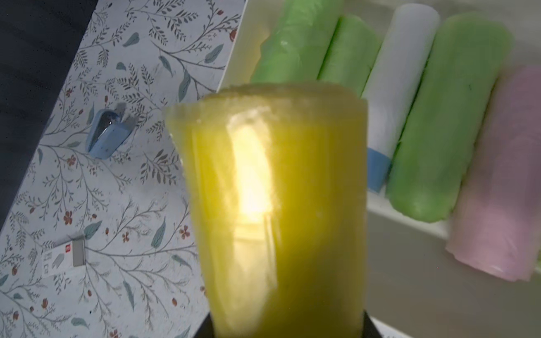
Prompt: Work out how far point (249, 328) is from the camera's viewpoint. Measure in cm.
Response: 7 cm, roughly.

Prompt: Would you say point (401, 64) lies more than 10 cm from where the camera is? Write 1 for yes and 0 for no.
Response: 1

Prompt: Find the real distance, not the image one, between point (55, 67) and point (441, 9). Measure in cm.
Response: Looks like 59 cm.

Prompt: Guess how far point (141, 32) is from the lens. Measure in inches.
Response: Roughly 16 in from the viewpoint.

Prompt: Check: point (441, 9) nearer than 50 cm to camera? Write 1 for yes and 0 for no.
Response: 1

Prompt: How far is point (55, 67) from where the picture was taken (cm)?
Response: About 50 cm.

